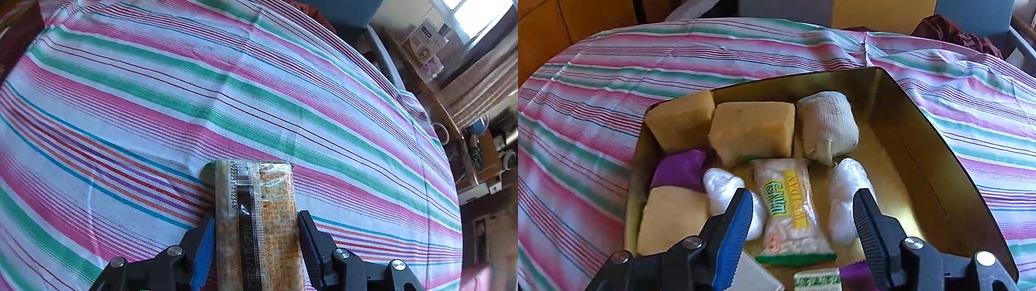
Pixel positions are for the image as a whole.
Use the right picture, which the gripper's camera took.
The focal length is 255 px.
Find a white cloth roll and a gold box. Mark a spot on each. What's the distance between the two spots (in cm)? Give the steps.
White cloth roll: pixel (828, 123), depth ~ 23.6 cm
Gold box: pixel (932, 135), depth ~ 22.1 cm
Difference across the image ~ 10.1 cm
Depth difference = 23.6 - 22.1 = 1.5 cm
Distance = sqrt(difference across the image**2 + depth difference**2) = sqrt(10.1**2 + 1.5**2) = 10.2 cm
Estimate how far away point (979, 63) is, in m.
0.387
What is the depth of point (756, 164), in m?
0.231
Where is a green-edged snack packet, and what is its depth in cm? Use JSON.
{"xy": [787, 210], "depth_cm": 18.7}
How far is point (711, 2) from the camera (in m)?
0.708
